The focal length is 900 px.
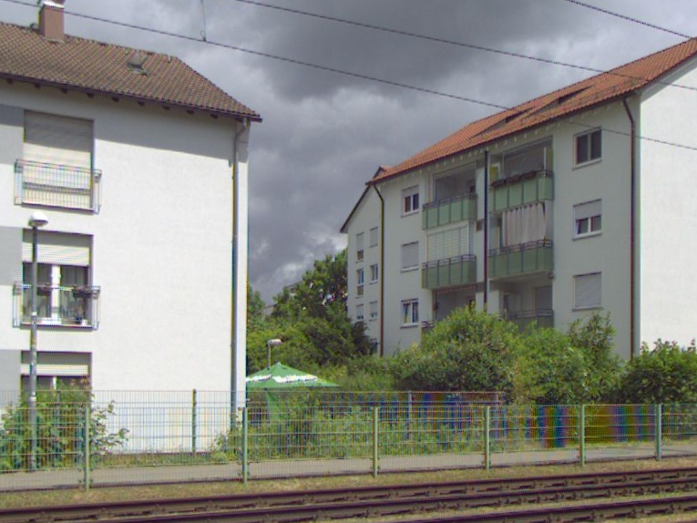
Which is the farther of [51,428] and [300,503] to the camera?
[51,428]

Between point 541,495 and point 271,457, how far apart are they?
523 cm

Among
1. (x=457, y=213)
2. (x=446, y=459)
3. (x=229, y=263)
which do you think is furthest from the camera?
(x=457, y=213)

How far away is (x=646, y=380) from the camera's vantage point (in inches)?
1013

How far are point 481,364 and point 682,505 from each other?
382 inches

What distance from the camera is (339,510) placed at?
10.9m

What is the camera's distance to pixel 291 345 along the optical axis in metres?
45.6

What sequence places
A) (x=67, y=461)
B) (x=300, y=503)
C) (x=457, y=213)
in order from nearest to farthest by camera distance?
1. (x=300, y=503)
2. (x=67, y=461)
3. (x=457, y=213)

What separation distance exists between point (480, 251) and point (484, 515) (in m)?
31.0

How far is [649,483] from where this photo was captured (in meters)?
14.3

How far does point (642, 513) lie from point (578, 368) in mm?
14524

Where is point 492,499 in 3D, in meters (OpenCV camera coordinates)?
(1.93, 3.08, 11.93)

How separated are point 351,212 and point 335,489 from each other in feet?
198

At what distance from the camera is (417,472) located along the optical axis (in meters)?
14.9

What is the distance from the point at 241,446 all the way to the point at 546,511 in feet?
16.2

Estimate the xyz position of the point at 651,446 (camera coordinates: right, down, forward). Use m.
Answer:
(6.37, 3.77, 19.08)

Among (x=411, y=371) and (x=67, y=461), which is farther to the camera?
(x=411, y=371)

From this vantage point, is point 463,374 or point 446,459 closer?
point 446,459

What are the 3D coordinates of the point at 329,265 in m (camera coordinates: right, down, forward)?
(-1.68, 0.44, 74.48)

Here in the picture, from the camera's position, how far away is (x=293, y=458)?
15.8m

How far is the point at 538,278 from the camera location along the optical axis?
1575 inches

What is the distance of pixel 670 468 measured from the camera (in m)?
17.0

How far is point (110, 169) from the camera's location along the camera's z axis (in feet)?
73.1
